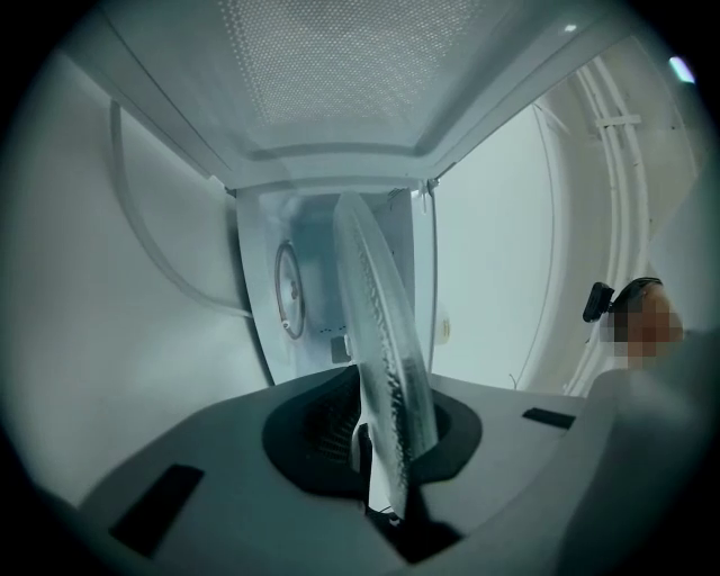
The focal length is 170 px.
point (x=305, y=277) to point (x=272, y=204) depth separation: 224 millimetres
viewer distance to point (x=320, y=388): 77 millimetres
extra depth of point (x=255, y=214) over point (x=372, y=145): 40 millimetres
